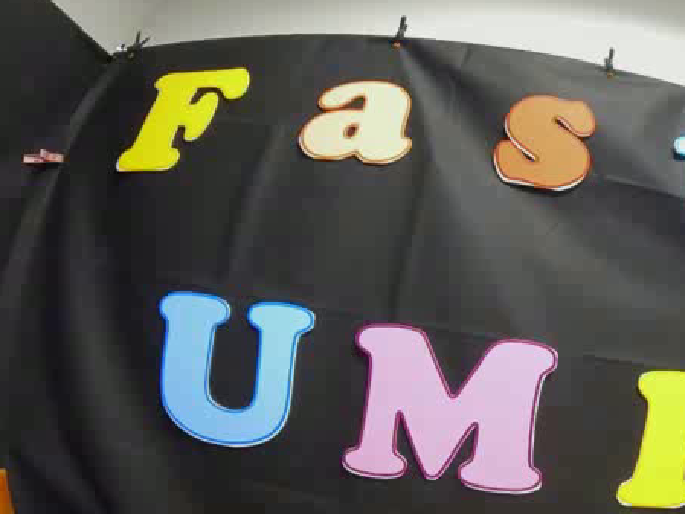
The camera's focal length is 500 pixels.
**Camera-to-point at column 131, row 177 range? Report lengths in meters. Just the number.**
1.060

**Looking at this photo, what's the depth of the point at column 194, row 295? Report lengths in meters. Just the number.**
0.965

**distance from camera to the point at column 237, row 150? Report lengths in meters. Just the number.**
1.052

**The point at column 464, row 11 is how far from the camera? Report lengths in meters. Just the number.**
1.284

